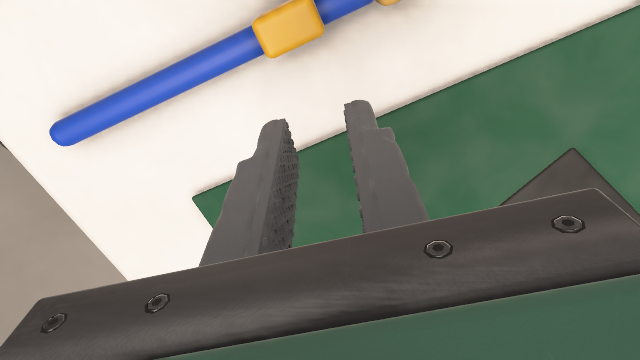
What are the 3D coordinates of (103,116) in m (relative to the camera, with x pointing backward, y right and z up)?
(-0.246, -0.130, 0.038)

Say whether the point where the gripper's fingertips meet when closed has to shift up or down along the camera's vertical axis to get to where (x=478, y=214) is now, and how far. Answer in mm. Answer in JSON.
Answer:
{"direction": "down", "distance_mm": 26}

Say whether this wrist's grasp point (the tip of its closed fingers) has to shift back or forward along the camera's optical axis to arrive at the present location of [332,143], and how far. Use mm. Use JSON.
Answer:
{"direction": "forward", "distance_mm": 81}

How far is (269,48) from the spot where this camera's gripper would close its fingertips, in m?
0.066

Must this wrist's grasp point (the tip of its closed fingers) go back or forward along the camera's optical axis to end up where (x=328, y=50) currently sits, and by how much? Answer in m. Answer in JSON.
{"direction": "forward", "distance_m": 0.059}

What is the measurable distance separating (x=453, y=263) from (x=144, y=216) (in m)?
0.281

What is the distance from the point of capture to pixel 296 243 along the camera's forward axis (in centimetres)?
30.5

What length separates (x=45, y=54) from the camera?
245mm

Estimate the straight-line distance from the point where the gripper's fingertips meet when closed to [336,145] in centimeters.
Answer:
8.3

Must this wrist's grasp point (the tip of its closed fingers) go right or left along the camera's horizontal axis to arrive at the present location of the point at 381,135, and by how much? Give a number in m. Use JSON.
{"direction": "right", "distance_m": 0.020}

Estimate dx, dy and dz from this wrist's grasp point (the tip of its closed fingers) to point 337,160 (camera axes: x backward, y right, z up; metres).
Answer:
(-0.087, 0.011, -0.007)

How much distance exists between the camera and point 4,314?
135.6 centimetres

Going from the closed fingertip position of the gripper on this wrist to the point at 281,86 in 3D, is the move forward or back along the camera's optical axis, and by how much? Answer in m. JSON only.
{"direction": "forward", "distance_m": 0.070}

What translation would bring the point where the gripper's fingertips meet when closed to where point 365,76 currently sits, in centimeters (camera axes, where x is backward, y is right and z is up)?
(-6.6, 2.8, 4.3)

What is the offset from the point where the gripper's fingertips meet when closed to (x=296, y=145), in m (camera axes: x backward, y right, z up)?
(-0.089, -0.016, 0.003)

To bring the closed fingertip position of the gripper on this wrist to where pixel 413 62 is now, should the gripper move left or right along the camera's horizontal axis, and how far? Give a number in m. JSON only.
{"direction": "right", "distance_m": 0.056}

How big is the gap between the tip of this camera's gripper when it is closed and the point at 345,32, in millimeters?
86

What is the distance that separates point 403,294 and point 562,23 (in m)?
0.241

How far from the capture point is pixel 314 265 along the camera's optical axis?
72 millimetres

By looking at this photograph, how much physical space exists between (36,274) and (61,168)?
1.250 m
